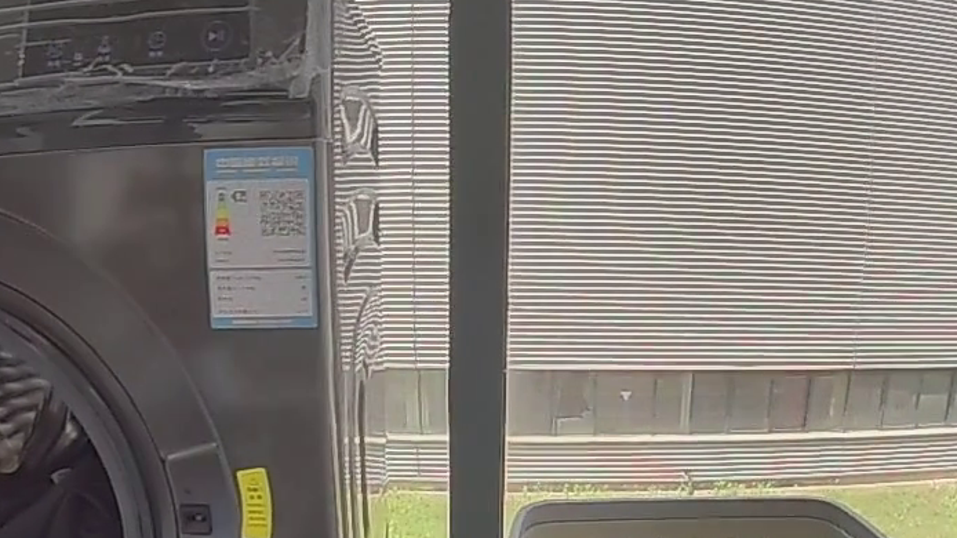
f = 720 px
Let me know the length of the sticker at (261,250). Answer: I make the sticker at (261,250) about 10.9 cm.
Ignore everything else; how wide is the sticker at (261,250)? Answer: Somewhere near 6.8 cm.
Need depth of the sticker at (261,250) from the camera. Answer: Around 42.1 cm.
